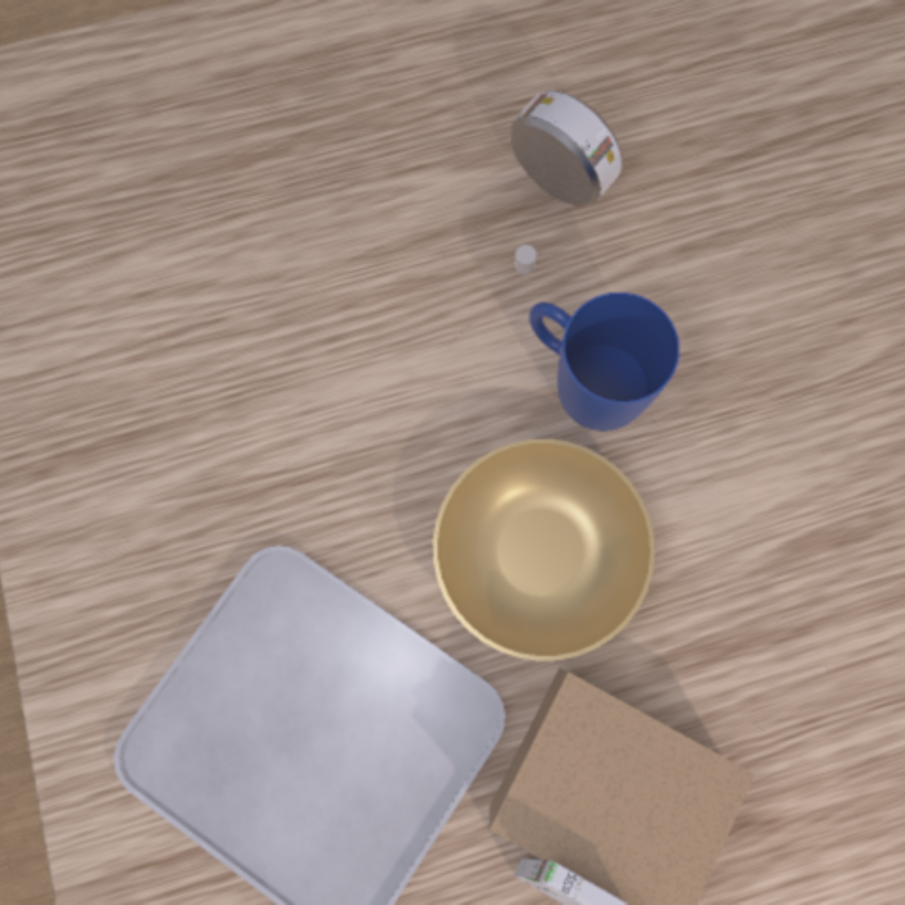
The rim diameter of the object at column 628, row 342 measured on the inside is 7.4 cm.
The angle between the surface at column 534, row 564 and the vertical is 90 degrees.
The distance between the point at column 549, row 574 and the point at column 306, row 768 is 21.4 cm.
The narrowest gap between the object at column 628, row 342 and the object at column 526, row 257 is 5.4 cm.
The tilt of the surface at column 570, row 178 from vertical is 0 degrees.
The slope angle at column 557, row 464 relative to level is 51 degrees.
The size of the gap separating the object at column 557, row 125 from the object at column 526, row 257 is 5.0 cm.
